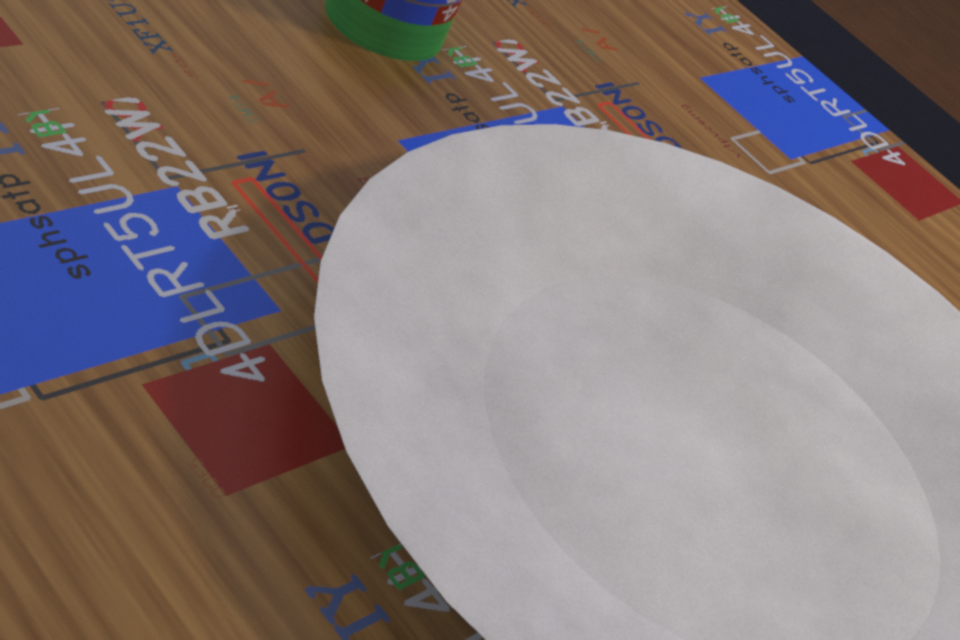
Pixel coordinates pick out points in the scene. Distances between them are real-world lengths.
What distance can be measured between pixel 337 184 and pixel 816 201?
0.648 feet

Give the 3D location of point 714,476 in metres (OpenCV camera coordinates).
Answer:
(0.064, 0.043, 0.384)

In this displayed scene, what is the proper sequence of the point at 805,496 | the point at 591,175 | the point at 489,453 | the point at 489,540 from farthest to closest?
1. the point at 591,175
2. the point at 805,496
3. the point at 489,453
4. the point at 489,540

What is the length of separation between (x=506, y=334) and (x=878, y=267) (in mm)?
147

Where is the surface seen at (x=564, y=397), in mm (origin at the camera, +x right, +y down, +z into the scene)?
(23, 21, 384)

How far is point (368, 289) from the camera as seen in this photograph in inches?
14.36

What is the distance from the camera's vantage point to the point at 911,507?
407 mm

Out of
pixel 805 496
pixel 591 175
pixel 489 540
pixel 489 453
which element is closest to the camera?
pixel 489 540

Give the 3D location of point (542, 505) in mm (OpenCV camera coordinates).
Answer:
(16, 46, 351)

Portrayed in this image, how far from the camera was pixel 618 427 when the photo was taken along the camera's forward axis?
1.259 feet

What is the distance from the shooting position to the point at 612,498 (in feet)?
1.19

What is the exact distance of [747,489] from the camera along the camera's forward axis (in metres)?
0.39

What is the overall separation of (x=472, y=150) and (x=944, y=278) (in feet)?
0.66

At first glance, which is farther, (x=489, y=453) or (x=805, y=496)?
(x=805, y=496)

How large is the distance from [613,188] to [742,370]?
0.07m

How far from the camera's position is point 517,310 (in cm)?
40.4

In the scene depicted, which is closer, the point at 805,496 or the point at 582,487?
the point at 582,487

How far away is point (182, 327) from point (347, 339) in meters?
0.04

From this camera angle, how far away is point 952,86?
2.71 m

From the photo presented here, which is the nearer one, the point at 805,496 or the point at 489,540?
the point at 489,540

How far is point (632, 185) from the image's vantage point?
1.490 ft

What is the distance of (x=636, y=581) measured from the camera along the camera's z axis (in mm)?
345

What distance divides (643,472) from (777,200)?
139 mm
